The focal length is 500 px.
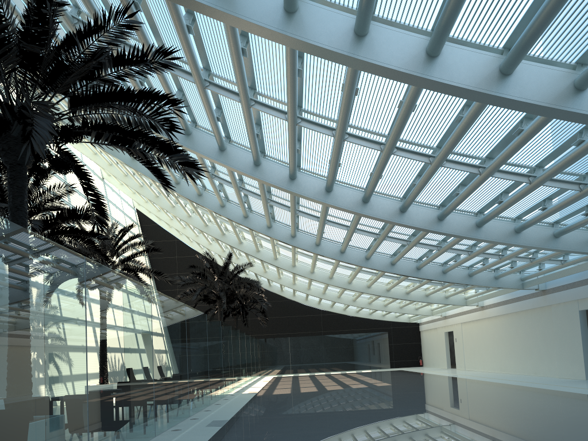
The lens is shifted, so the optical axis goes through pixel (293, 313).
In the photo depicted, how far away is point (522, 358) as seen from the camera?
2064cm

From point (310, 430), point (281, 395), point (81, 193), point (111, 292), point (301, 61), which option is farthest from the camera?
point (81, 193)

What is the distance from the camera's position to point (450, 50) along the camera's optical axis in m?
6.38

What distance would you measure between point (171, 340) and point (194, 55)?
17.6 feet

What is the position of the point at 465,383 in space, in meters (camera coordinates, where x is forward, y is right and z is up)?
(18.03, 6.19, -2.53)

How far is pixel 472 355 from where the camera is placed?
86.9 ft

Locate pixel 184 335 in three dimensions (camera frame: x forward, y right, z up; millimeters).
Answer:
(11575, -2529, -508)

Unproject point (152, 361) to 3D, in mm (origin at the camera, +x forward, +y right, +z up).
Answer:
(8856, -2504, -846)

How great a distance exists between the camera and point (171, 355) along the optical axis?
33.7 feet

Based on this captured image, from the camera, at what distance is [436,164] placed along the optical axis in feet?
30.7

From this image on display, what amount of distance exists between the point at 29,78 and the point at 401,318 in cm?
3252

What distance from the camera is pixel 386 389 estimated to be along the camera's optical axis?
1765cm

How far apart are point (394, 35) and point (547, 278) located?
12.6 m

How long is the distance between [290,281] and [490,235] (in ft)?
62.3

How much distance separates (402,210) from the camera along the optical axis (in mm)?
12296

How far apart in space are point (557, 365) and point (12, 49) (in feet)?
59.3

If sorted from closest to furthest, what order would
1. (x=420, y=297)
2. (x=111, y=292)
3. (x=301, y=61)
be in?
(x=111, y=292) < (x=301, y=61) < (x=420, y=297)

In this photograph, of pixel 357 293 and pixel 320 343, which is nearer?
pixel 357 293

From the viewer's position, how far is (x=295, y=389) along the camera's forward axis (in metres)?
20.0

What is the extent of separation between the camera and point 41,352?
5.00 metres

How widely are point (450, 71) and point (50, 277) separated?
5397mm

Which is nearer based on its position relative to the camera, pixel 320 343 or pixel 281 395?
pixel 281 395

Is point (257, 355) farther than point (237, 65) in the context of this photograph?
Yes
